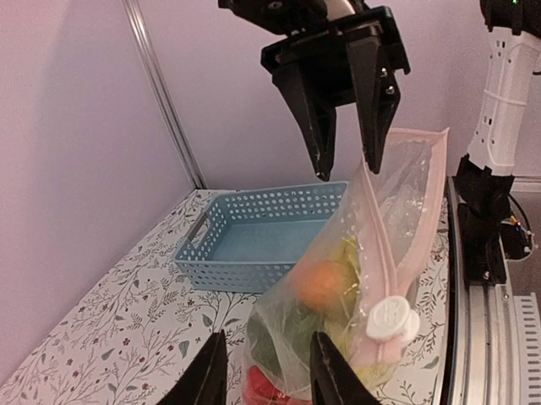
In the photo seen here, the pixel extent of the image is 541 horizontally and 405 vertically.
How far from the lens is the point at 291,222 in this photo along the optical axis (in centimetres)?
60.1

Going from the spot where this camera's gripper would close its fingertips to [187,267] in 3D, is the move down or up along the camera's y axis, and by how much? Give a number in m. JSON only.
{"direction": "down", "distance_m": 0.063}

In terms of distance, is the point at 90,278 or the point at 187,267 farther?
the point at 90,278

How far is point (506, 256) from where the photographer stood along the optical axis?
352 millimetres

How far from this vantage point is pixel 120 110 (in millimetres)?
673

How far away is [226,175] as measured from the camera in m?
0.869

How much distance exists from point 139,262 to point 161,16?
0.653m

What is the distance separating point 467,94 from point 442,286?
390mm

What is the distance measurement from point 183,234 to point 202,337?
323 mm

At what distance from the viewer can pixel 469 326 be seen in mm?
292

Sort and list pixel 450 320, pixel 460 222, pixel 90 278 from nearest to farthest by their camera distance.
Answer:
pixel 450 320
pixel 460 222
pixel 90 278

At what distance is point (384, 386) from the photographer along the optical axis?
0.273 m

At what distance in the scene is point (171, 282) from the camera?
54.2cm

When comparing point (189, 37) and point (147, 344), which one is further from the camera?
point (189, 37)

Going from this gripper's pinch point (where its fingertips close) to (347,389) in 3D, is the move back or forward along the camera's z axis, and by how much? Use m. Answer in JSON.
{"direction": "back", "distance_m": 0.034}

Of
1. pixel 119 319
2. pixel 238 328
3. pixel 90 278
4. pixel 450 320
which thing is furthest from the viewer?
pixel 90 278

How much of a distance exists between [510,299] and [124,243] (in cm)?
82.9

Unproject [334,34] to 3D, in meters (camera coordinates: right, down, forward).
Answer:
(0.043, -0.107, 0.163)

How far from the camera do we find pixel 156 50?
71.4cm

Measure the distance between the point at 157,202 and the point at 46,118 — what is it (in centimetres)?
39.5

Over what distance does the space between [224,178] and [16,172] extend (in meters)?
0.587

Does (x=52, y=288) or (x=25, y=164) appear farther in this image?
(x=52, y=288)

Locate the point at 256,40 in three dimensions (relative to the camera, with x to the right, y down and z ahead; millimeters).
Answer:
(-26, -365, 594)

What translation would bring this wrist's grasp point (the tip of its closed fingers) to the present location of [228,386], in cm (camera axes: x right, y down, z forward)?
(-5.3, 19.8, 23.4)

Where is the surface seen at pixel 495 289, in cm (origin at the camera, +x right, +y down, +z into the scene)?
(33.2, 13.3, 31.5)

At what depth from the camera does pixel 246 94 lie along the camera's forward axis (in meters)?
0.688

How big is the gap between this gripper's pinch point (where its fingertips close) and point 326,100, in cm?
17.6
